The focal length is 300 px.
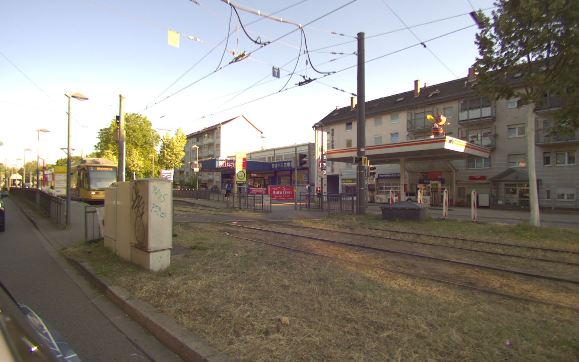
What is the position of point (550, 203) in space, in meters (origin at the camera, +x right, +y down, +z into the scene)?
(24.62, 2.10, 27.90)

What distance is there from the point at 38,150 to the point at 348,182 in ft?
121

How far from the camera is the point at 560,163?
27.6m

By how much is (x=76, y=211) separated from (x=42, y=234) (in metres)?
6.86

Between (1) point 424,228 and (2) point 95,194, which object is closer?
(1) point 424,228

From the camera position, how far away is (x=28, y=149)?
28.5 metres

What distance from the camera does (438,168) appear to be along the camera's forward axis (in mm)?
34706

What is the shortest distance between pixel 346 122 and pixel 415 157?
18.0m

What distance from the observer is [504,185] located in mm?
30571

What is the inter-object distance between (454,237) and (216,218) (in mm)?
9286

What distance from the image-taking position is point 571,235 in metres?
8.12

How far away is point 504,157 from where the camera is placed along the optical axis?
30617 mm

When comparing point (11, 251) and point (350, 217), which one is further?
point (350, 217)

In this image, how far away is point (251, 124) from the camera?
7385 cm

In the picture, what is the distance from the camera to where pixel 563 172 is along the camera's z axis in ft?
89.5

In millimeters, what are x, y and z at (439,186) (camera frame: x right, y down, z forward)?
(13908, 566, 27009)

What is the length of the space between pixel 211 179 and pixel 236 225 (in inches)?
2441

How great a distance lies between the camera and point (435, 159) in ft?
108

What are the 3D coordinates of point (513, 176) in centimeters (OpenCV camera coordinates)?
(2282, -39, 3001)

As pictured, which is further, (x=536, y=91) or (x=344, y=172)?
(x=344, y=172)

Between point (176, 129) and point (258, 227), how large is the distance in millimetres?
21921

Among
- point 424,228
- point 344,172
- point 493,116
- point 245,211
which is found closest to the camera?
point 424,228

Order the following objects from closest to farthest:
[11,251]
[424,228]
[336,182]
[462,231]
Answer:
[11,251] → [462,231] → [424,228] → [336,182]
